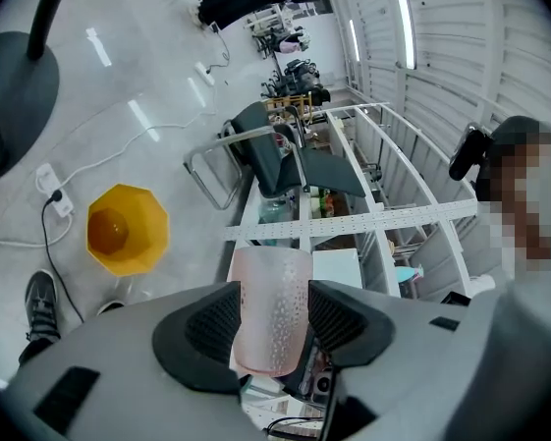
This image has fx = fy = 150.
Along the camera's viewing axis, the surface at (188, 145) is 75.9 centimeters out.
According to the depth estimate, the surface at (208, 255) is 89.2 centimeters from the camera.
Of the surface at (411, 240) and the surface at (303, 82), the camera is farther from the surface at (303, 82).
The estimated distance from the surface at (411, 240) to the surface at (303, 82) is 375.7 centimeters.
